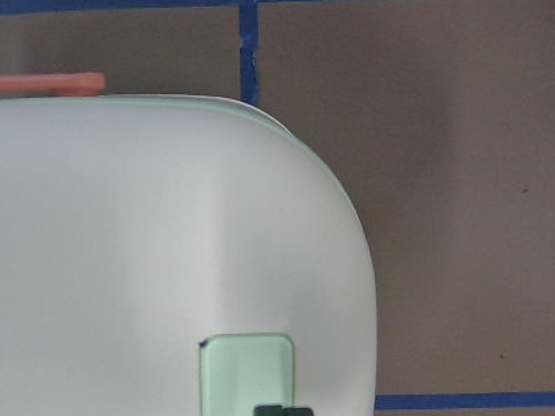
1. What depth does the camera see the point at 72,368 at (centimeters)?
16
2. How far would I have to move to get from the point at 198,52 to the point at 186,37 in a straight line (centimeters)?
1
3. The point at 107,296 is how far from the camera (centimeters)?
16
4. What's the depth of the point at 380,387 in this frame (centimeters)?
38
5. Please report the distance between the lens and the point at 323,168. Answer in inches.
7
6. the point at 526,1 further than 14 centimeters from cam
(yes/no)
Yes.
